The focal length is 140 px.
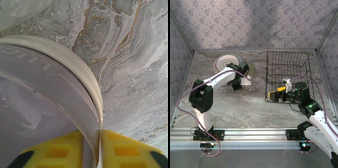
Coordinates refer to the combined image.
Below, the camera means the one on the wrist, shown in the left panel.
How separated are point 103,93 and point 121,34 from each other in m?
0.07

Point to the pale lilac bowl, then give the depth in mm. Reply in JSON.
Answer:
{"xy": [27, 106], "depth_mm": 130}

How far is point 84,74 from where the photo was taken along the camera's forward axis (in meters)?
0.10

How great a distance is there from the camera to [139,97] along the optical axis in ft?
0.51

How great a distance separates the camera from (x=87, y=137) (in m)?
0.07

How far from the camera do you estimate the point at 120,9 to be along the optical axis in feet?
0.38

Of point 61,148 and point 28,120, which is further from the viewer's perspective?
point 28,120

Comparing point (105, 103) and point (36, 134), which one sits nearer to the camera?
point (36, 134)

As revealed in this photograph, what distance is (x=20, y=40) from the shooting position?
0.265ft

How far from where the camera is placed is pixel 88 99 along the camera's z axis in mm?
80

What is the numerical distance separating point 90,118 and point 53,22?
10.1cm

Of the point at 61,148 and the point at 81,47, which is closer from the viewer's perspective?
the point at 61,148

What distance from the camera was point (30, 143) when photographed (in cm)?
13.4

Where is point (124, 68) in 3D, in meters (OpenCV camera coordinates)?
(0.042, -0.016, 0.141)

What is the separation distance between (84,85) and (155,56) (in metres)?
0.09

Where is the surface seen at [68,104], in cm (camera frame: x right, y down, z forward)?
(-0.7, 0.9, 6.3)

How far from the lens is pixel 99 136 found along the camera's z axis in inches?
3.29

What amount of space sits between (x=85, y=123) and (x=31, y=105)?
0.08 m
